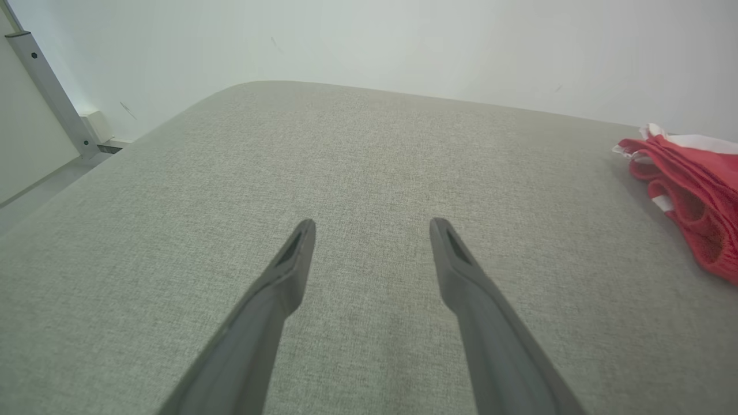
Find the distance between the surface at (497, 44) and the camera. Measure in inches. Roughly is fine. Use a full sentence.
The range from the camera to the surface at (497, 44) is 21 in.

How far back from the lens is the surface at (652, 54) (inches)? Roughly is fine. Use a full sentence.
From where the picture was taken, the surface at (652, 54) is about 19 in away.

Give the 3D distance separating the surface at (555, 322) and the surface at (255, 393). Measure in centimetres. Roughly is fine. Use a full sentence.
In the real scene, the surface at (555, 322) and the surface at (255, 393) are separated by 17 cm, point to point.

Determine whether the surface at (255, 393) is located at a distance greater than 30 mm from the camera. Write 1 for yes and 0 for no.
1

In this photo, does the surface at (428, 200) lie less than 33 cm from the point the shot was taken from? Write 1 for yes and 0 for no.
1

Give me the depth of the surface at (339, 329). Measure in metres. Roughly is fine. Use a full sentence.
Looking through the camera, the surface at (339, 329) is about 0.16 m away.

